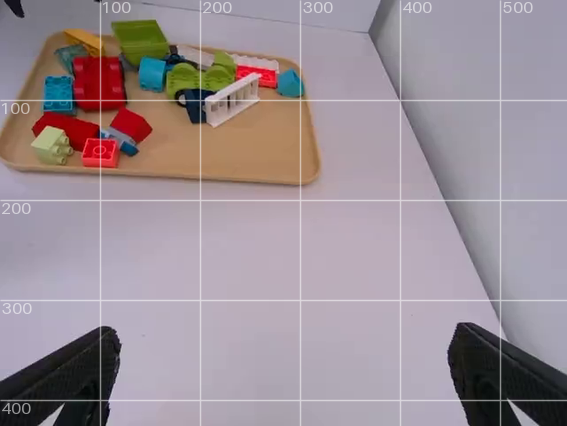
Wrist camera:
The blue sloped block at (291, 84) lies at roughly fifty-three centimetres from the camera.
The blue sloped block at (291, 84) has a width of four centimetres.
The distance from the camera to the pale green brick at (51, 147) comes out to thirty-seven centimetres.
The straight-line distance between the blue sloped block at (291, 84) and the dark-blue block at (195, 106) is sixteen centimetres.
